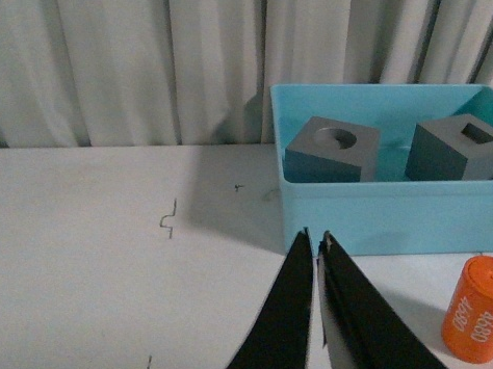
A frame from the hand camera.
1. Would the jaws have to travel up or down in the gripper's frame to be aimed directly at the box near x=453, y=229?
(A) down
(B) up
(A)
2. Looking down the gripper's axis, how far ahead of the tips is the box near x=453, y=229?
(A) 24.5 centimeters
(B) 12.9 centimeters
(A)
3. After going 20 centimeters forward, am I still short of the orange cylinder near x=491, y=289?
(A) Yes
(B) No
(B)
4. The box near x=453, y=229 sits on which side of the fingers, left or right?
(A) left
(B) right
(B)
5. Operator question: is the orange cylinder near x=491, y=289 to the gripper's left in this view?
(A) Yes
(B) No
(B)
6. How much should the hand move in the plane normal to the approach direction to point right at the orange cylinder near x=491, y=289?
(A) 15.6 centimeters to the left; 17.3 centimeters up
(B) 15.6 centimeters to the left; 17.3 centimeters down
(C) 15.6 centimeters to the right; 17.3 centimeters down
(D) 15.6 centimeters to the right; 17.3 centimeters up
(C)
